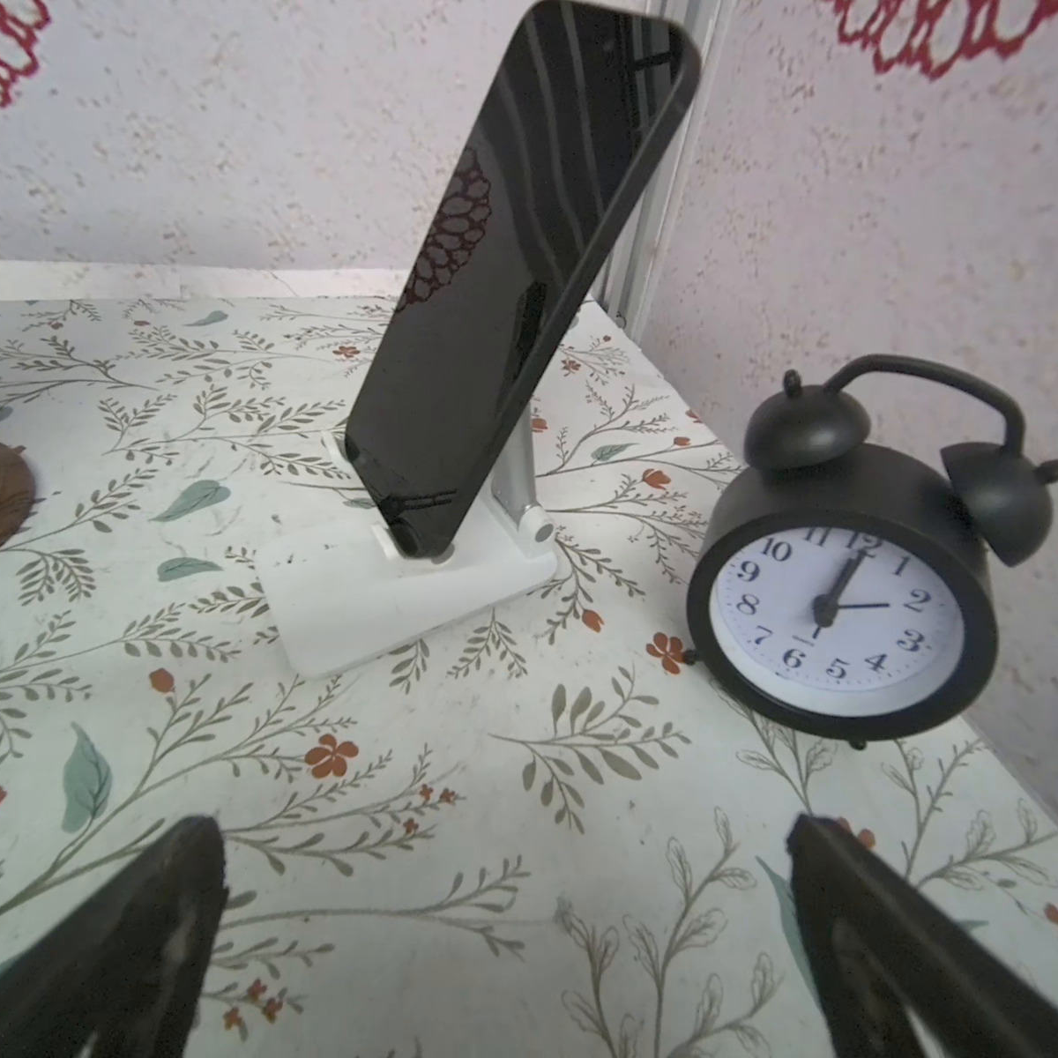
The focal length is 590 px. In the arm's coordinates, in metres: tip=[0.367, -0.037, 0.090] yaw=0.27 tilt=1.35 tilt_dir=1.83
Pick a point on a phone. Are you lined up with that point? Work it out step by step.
Phone: pixel (589, 97)
Where the gripper would land if it went straight down: (478, 1002)
Offset right in the image ≈ 0.015 m
Offset up in the image ≈ 0.136 m
Image right, in the arm's axes = (cos(yaw), sin(yaw)) = (cos(0.27), sin(0.27)) = (0.964, 0.267)
Image up, in the arm's axes = (-sin(yaw), cos(yaw)) = (-0.267, 0.964)
Move = offset right × image right + offset up × image up = 0.015 × (0.964, 0.267) + 0.136 × (-0.267, 0.964) = (-0.022, 0.135) m
Target = tip + move = (0.367, -0.037) + (-0.022, 0.135) = (0.345, 0.098) m
Length of the move = √((-0.022)² + 0.135²) = 0.137 m
Lined up (within 0.02 m)? 0.137 ≥ 0.02, so no
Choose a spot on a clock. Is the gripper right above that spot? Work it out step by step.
Clock: pixel (842, 619)
Where the gripper would land if it went straight down: (478, 1002)
Offset right in the image ≈ 0.110 m
Offset up in the image ≈ 0.083 m
Image right, in the arm's axes = (cos(yaw), sin(yaw)) = (cos(0.27), sin(0.27)) = (0.964, 0.267)
Image up, in the arm's axes = (-sin(yaw), cos(yaw)) = (-0.267, 0.964)
Move = offset right × image right + offset up × image up = 0.110 × (0.964, 0.267) + 0.083 × (-0.267, 0.964) = (0.084, 0.109) m
Target = tip + move = (0.367, -0.037) + (0.084, 0.109) = (0.451, 0.072) m
Length of the move = √(0.084² + 0.109²) = 0.138 m
Lined up (within 0.02 m)? 0.138 ≥ 0.02, so no
